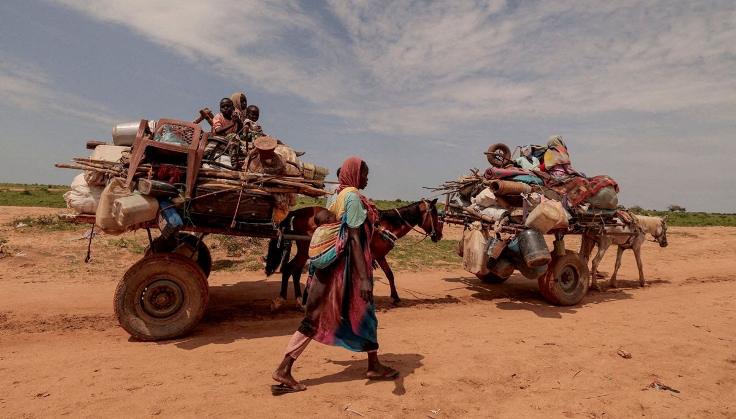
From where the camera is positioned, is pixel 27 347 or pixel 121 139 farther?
pixel 121 139

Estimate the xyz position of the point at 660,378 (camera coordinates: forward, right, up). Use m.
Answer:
(4.51, 3.26, -1.88)

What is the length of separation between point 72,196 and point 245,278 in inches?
180

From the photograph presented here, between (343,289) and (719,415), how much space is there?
3684 mm

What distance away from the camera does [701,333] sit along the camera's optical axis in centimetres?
622

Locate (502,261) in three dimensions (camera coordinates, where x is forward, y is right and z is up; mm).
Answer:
(7707, 2548, -986)

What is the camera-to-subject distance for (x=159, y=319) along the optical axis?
16.8 feet

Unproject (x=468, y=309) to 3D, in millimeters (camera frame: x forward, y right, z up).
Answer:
(7406, 1832, -1832)

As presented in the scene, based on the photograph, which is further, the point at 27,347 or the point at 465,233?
the point at 465,233

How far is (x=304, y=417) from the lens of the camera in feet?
11.2

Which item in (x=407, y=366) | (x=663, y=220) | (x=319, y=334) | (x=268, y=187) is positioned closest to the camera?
(x=319, y=334)

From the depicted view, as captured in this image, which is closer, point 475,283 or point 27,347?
point 27,347

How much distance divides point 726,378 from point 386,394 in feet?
13.0

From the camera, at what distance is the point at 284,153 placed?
633cm

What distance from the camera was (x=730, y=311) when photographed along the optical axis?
25.2 ft

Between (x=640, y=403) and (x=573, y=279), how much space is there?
177 inches

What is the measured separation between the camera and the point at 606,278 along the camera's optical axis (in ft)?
38.0

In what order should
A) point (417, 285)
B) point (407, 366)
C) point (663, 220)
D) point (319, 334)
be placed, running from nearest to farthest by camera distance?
1. point (319, 334)
2. point (407, 366)
3. point (417, 285)
4. point (663, 220)

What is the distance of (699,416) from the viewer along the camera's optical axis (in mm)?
3721

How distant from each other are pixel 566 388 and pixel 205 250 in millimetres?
5988

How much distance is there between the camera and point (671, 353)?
528 cm

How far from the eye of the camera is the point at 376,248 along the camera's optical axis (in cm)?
771

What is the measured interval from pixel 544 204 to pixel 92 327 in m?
7.26
